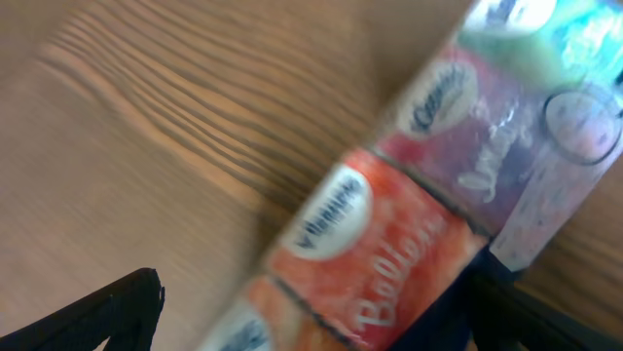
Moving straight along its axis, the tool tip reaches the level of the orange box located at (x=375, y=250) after 1.1 centimetres.
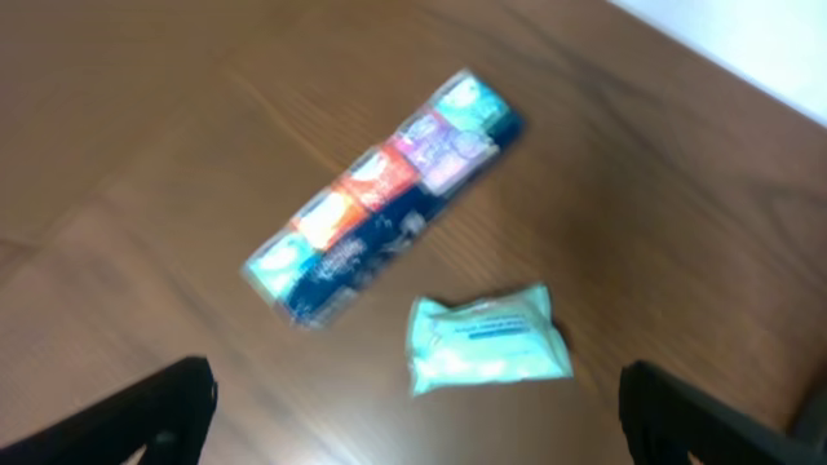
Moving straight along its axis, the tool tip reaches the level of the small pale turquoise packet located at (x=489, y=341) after 19.8 centimetres.
